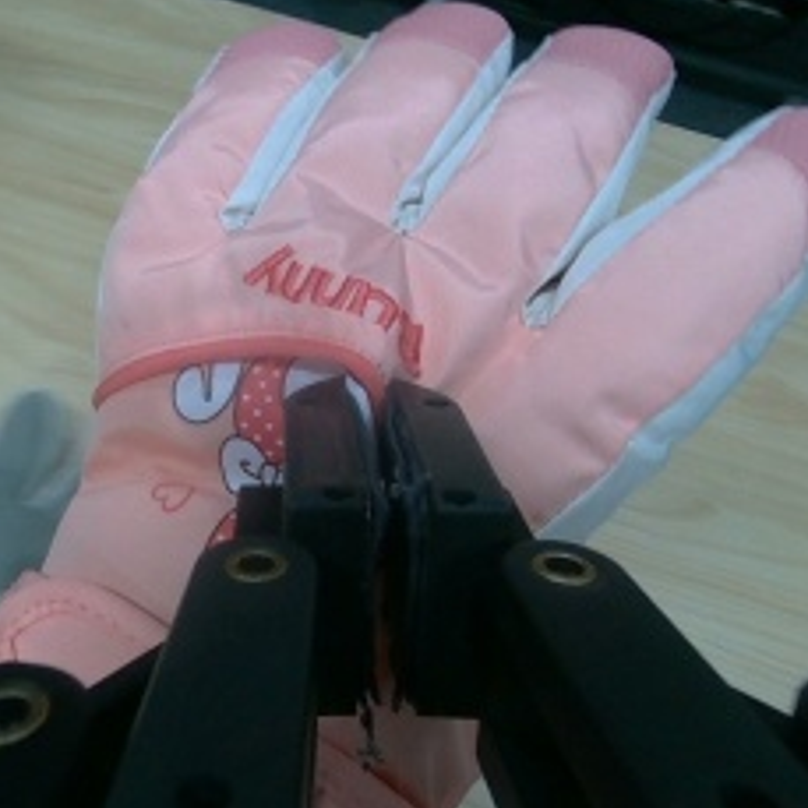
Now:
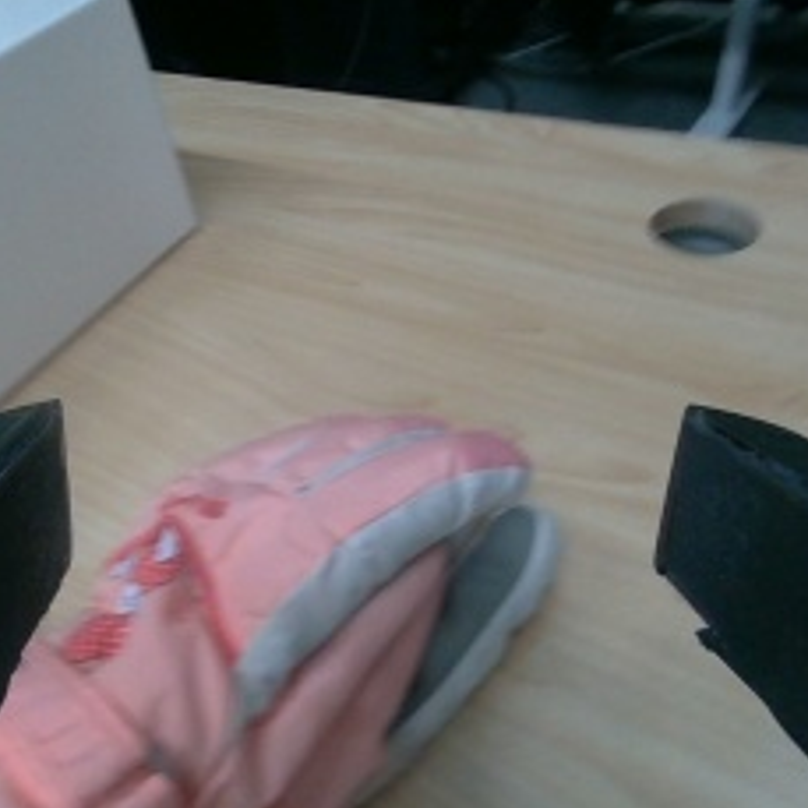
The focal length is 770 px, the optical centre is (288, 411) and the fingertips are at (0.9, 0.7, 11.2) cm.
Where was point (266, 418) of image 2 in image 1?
[13, 344]
